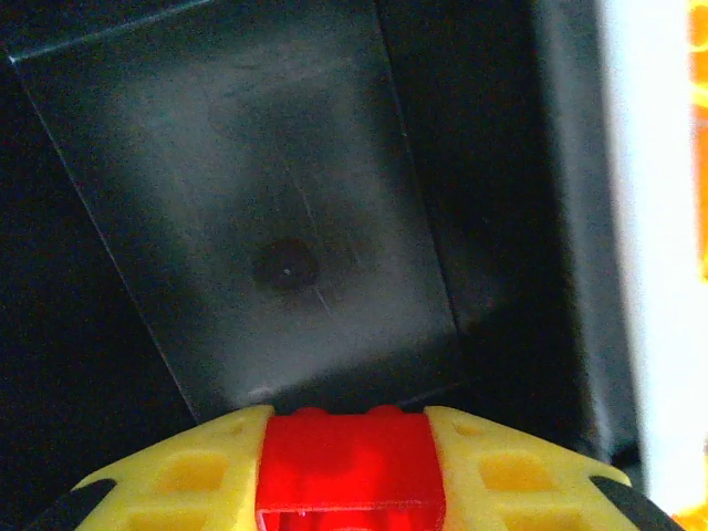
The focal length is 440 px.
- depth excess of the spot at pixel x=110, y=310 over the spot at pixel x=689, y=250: 51mm
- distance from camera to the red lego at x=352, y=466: 70mm
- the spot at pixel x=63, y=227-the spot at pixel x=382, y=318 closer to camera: the spot at pixel x=63, y=227
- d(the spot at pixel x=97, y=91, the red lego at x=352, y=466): 117mm
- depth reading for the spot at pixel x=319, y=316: 147mm
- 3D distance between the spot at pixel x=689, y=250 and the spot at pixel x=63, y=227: 135mm
